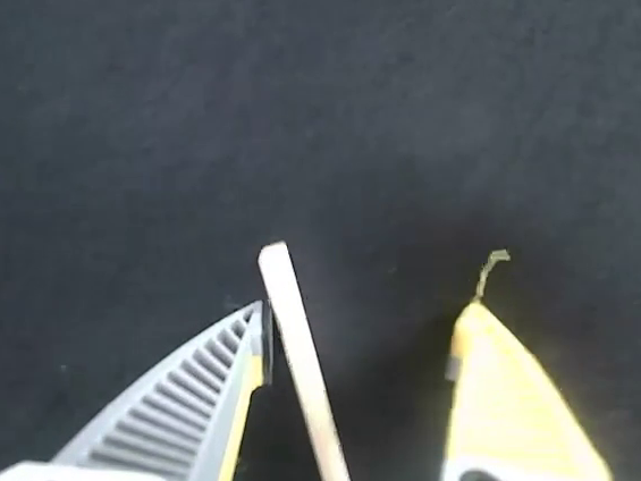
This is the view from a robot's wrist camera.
### does the spot at pixel [146, 301] sit further than 10 in away from the lens
Nope

### Tell me the distance from the viewpoint to the single chopstick located at [301, 359].
5.3 in

### From the camera's point of view, which is nearer: the spot at pixel [118, 314] or the spot at pixel [473, 43]?
The spot at pixel [473, 43]

### Calculate the distance from the spot at pixel [146, 301] to the single chopstick located at [301, 359].
1.8 in

